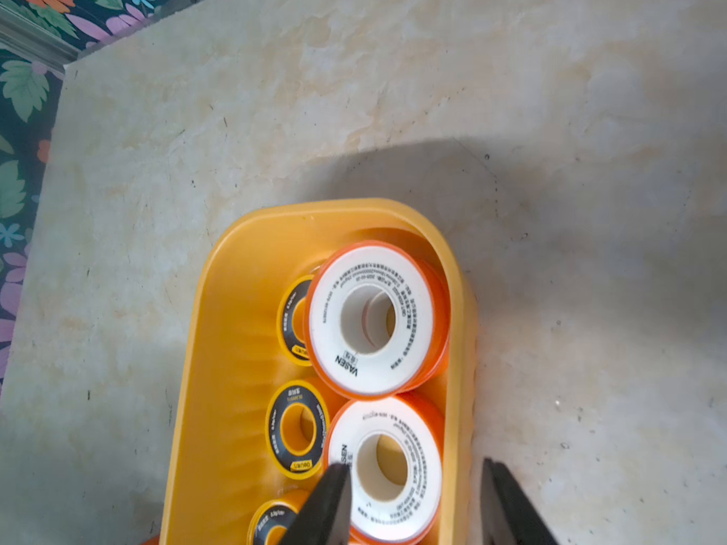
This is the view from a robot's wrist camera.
Input: With respect to the gripper, is the yellow-orange storage box located at (210, 410) located on the left or on the right?
A) left
B) right
Output: A)
Input: Would a 12 cm advance of the TCP along its approach vector fall short of the yellow-orange storage box located at (210, 410)?
A) No
B) Yes
Output: A)
